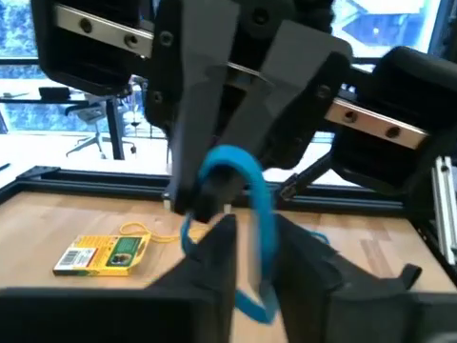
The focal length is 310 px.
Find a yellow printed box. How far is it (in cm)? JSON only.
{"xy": [98, 255], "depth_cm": 41.5}
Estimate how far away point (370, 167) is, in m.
0.151
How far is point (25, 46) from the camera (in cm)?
316.5
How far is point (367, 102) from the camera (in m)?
0.138
